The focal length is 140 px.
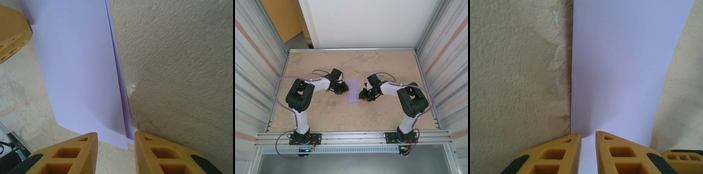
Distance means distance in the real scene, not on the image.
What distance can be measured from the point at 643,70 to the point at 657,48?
0.070 feet

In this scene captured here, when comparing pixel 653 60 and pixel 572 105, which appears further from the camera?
pixel 653 60

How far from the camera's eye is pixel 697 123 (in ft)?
0.827

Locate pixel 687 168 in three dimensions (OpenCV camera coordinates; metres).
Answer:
(0.117, 0.094, 0.161)

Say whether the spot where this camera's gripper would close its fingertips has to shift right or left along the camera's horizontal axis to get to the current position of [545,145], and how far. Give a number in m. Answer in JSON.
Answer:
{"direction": "left", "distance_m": 0.021}

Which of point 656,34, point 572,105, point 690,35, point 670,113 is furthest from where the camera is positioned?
point 670,113

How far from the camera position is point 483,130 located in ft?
0.193

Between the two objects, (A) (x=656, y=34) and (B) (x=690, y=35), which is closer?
(A) (x=656, y=34)

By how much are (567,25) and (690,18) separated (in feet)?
0.383

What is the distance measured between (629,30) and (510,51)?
0.068 metres

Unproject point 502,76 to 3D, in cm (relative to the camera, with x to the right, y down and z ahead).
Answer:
(-3.3, -0.4, 5.6)

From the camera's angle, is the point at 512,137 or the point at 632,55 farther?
the point at 632,55

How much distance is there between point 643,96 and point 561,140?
79mm

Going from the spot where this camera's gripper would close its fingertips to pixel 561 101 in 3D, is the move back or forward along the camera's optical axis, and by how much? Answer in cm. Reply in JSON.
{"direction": "back", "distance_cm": 1.8}

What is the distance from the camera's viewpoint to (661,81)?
12.9 cm

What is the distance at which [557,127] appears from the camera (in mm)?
80

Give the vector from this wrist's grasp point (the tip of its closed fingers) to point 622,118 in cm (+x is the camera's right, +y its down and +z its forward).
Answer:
(3.0, -0.8, 2.0)

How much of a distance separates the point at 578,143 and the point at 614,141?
2.2 cm

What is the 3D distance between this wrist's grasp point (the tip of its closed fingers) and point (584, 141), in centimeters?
0.5

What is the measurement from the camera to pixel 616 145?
0.071 metres

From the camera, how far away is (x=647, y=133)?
0.491ft

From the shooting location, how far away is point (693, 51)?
5.71 inches

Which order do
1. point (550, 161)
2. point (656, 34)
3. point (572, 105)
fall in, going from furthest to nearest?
point (656, 34) > point (572, 105) > point (550, 161)

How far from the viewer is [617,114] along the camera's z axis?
0.108 meters

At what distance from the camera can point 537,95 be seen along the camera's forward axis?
0.220 ft

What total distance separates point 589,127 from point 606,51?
50mm

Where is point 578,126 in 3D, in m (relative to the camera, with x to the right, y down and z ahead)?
(-0.004, 0.025, 0.089)
